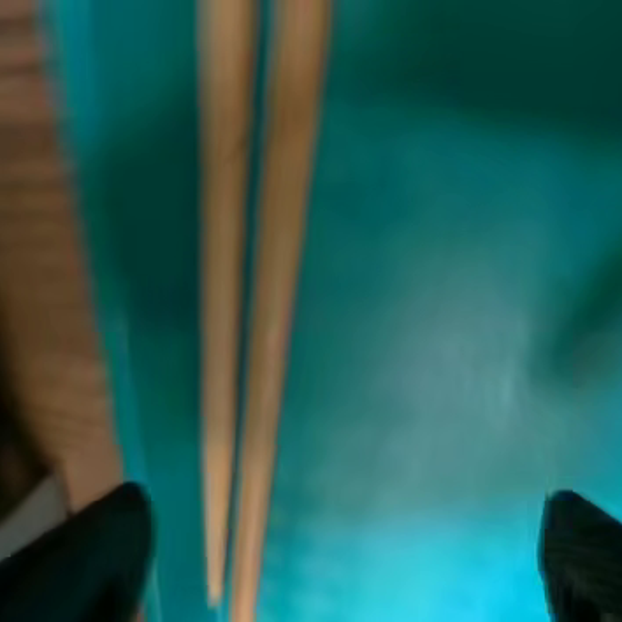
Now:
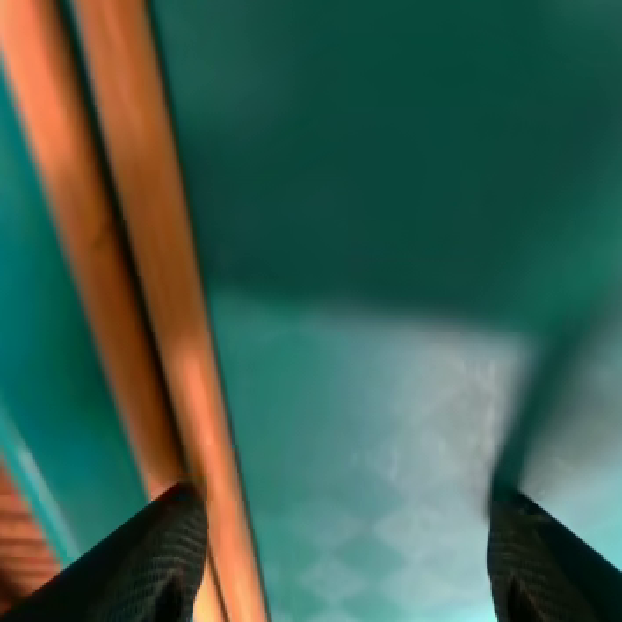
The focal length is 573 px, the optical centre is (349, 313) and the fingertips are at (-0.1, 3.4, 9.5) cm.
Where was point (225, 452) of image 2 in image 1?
[282, 351]
